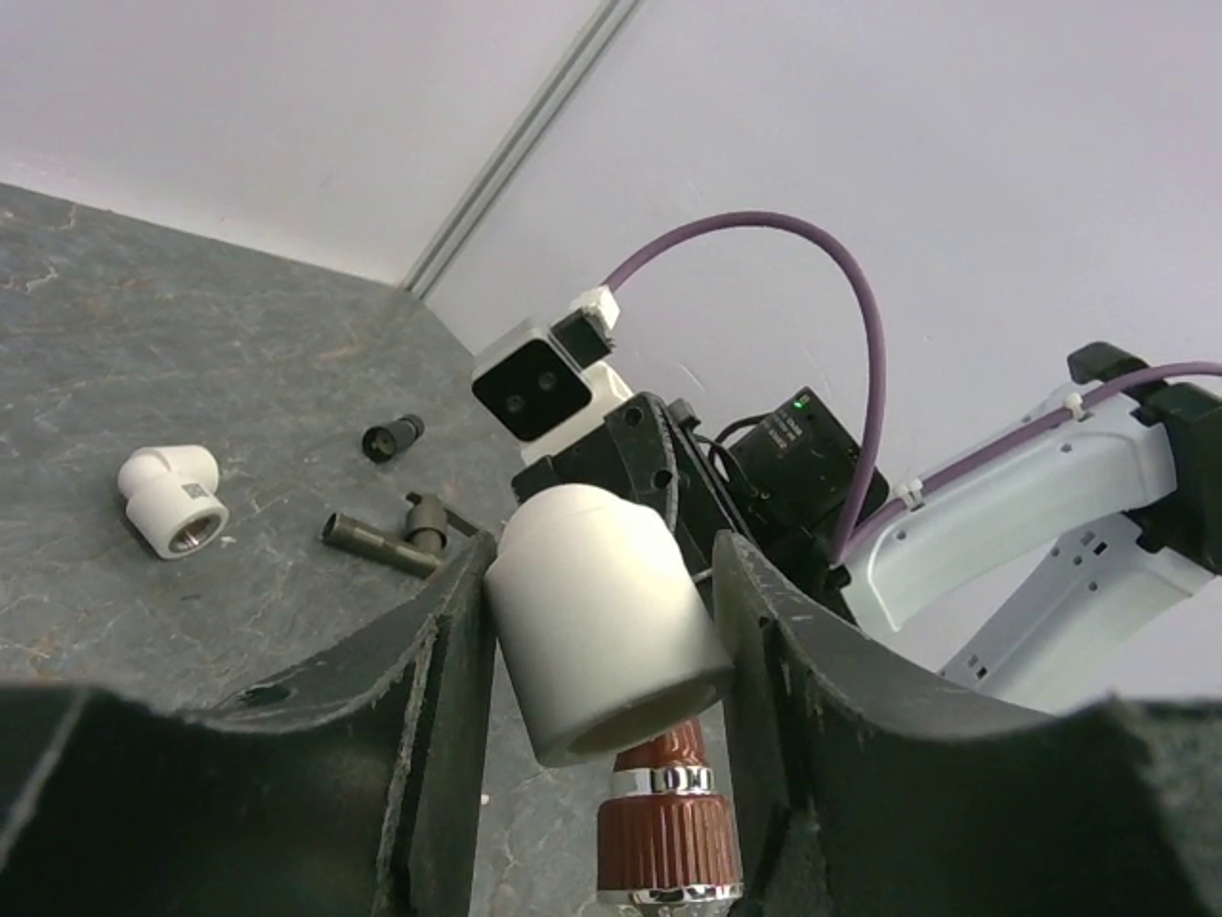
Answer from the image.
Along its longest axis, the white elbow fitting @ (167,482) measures 0.06m.
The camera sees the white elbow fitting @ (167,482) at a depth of 0.37m.
